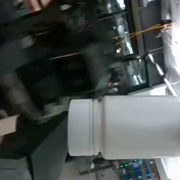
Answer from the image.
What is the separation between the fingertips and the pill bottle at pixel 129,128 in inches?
0.5 inches, roughly.
